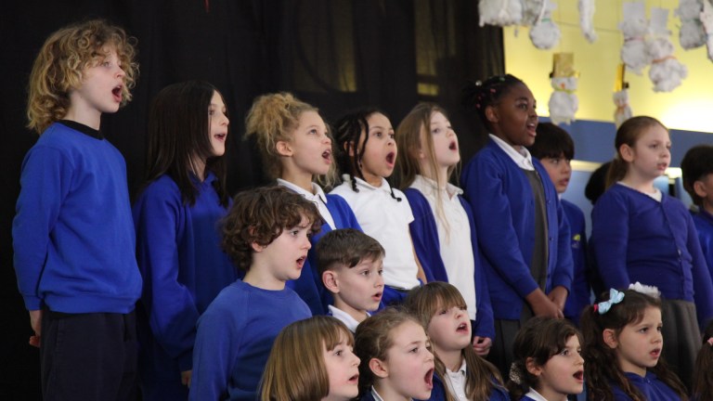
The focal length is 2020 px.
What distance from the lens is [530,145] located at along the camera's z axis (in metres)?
9.53

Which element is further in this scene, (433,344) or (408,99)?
(408,99)

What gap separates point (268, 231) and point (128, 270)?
441 millimetres

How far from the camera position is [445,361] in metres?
7.13

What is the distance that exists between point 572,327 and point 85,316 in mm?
2372

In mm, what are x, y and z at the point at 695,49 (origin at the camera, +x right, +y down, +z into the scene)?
(2178, -968, 12991)

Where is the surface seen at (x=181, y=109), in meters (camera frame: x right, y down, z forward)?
(-0.59, -0.31, 6.80)

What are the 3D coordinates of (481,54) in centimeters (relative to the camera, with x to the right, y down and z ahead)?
(63, -74, 1022)

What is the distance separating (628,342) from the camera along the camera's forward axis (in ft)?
27.0

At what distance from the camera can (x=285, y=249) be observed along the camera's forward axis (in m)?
6.13

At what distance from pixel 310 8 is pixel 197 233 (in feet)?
8.09

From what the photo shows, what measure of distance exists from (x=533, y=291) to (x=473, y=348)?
78cm

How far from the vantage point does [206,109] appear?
22.4 ft

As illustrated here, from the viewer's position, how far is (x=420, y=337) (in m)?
6.36

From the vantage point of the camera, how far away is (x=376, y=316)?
6.39 m

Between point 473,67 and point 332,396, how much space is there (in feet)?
15.4

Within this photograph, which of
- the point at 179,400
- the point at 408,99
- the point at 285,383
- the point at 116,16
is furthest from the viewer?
the point at 408,99

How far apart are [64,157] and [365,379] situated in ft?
3.97

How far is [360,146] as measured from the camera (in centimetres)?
783

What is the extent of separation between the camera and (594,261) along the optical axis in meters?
9.96

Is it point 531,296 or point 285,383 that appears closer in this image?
point 285,383

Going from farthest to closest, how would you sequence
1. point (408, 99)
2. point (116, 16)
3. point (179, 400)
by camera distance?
point (408, 99), point (116, 16), point (179, 400)

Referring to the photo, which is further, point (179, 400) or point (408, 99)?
point (408, 99)
